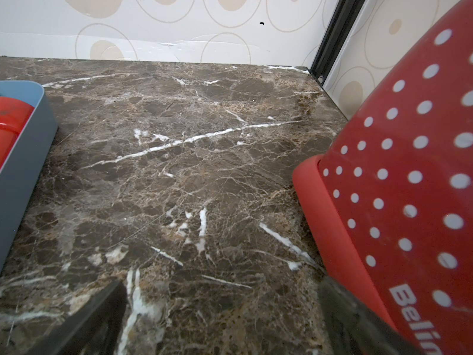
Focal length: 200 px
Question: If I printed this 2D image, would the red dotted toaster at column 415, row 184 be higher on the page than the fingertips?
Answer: Yes

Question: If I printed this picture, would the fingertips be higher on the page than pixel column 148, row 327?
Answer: Yes

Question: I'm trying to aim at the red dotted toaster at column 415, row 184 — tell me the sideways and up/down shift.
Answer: Right: 10.0 centimeters / up: 3.8 centimeters

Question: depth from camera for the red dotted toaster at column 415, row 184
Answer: Around 10.4 centimeters

